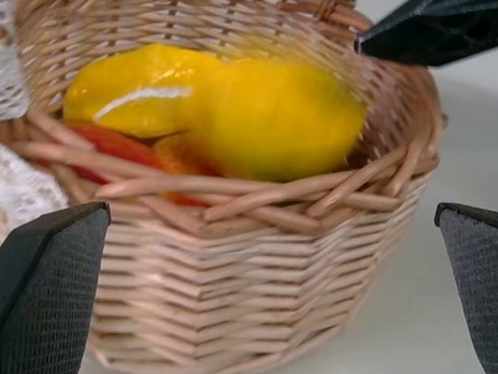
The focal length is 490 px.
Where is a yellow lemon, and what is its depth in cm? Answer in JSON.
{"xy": [277, 121], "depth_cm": 20.9}
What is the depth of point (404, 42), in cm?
14.4
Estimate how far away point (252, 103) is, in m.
0.212
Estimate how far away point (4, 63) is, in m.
0.134
